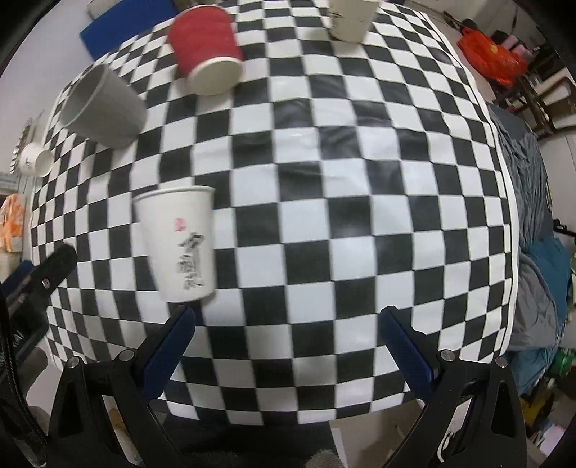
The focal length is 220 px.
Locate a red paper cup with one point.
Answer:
(207,49)

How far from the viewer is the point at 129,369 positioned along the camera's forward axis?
5.7cm

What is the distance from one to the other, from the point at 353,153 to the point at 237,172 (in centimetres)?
11.9

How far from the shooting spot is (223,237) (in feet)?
0.69

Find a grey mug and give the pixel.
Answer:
(100,106)

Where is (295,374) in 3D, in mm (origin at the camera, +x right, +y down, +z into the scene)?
(10, 139, 208)

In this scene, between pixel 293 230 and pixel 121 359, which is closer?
pixel 121 359

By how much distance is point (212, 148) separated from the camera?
8.27 inches

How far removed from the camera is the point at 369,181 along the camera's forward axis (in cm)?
20.5

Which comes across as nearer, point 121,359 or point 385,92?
point 121,359

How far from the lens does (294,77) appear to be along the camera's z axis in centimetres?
20.6

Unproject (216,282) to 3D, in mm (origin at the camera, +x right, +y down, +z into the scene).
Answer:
(-69, 38, 211)

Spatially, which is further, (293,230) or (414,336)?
(293,230)

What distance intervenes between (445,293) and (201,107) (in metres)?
0.35

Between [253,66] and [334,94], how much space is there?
0.350 ft

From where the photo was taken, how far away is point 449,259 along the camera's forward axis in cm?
20.2

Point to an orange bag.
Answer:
(493, 59)

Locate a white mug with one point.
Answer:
(34, 160)

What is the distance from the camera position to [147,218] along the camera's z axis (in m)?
0.15

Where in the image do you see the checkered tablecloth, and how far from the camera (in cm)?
(342,201), 20.6 cm

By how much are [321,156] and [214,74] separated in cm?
14.4

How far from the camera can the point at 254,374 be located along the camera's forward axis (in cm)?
21.0
